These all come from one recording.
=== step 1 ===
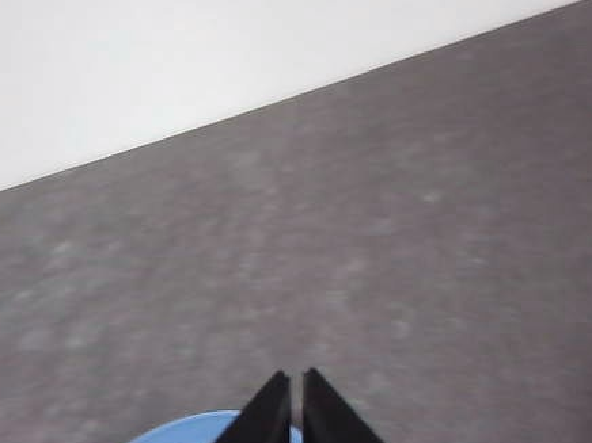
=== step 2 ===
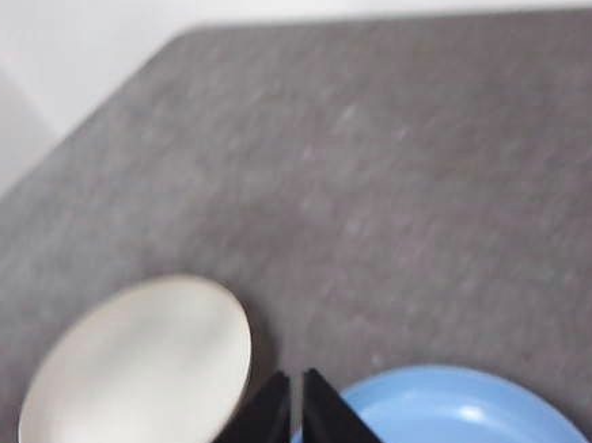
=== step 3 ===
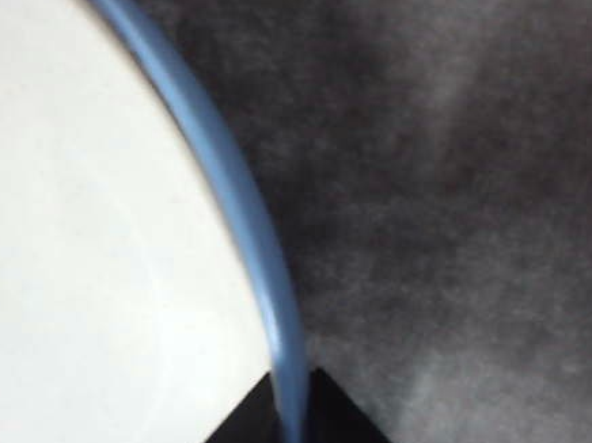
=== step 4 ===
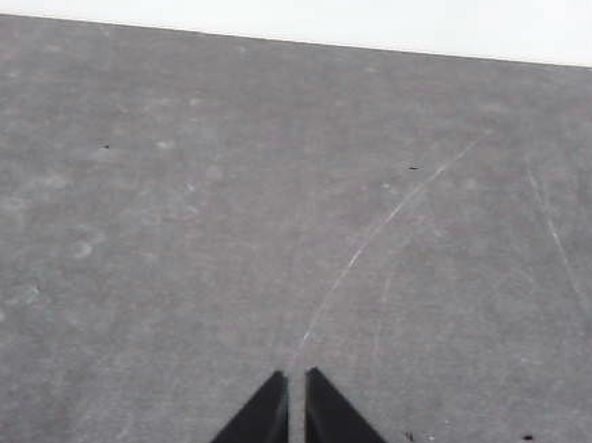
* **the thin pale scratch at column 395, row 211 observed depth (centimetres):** 41.3
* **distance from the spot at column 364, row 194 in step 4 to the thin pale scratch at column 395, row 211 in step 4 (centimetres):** 2.6
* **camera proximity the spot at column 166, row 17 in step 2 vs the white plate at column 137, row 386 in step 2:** white plate at column 137, row 386 in step 2
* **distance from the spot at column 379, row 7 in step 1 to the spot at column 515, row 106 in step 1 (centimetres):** 21.5
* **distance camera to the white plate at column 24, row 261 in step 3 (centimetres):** 16.5
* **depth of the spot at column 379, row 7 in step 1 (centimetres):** 68.4
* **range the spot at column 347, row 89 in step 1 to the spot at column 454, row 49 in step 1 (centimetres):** 12.4
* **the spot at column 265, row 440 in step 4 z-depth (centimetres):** 9.1
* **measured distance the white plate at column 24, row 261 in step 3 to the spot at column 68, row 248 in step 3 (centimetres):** 1.8
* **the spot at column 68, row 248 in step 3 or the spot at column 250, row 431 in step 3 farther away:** spot at column 68, row 248 in step 3
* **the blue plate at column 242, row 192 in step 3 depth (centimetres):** 9.7
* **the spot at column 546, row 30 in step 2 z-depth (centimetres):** 65.9
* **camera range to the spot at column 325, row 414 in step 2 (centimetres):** 9.9
